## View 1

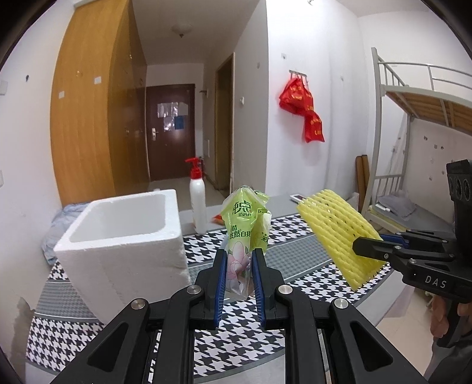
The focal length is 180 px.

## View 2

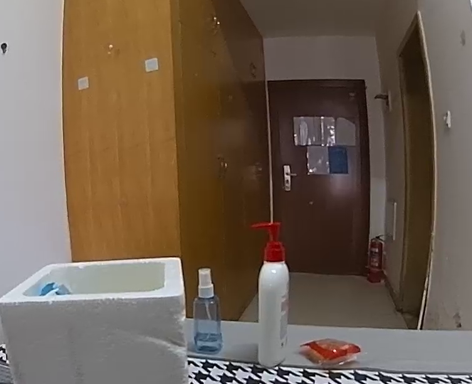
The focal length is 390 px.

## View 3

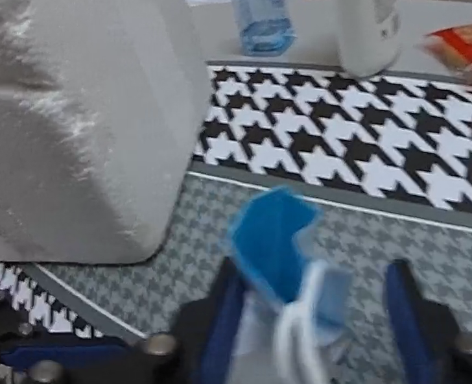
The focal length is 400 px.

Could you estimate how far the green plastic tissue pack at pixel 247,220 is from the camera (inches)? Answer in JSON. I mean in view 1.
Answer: {"value_in": 4.7}
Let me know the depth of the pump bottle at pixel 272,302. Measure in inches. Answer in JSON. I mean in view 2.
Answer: {"value_in": 19.5}
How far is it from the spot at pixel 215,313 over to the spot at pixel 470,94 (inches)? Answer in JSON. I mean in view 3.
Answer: {"value_in": 9.1}
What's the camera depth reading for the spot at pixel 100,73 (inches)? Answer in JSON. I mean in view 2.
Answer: {"value_in": 66.4}
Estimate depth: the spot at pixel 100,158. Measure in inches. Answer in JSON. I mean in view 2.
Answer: {"value_in": 67.1}
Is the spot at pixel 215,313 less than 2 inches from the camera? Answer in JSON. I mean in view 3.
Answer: {"value": false}
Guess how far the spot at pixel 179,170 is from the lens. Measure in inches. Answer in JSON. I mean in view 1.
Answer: {"value_in": 153.5}
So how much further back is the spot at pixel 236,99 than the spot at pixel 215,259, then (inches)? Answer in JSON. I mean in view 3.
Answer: {"value_in": 3.9}
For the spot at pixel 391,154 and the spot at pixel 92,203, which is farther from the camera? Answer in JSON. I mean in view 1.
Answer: {"value": "spot at pixel 391,154"}
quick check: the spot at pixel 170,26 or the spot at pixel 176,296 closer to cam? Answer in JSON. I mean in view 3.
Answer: {"value": "spot at pixel 176,296"}
